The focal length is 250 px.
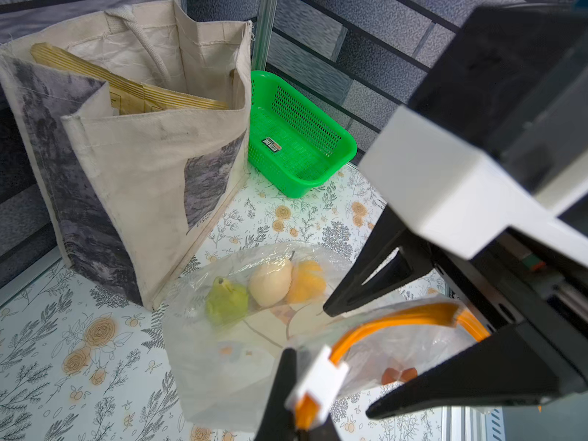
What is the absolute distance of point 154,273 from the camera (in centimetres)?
37.7

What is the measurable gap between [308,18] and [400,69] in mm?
268

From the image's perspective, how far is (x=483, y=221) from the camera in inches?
2.39

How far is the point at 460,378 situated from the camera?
0.107m

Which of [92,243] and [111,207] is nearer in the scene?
[111,207]

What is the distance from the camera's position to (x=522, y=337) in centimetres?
10.0

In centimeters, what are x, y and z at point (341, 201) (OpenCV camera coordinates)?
(13.1, -4.7, 67.7)

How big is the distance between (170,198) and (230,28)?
26.1 centimetres

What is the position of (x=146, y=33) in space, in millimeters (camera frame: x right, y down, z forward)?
(-221, -261, 366)

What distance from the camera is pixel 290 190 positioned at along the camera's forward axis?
592mm

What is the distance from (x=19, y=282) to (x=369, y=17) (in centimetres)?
84.2

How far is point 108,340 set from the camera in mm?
371

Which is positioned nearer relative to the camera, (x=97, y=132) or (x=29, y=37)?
(x=97, y=132)

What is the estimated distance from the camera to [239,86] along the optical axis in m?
0.321

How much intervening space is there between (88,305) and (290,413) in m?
0.462

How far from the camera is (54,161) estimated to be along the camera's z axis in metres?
0.282

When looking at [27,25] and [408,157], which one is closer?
[408,157]
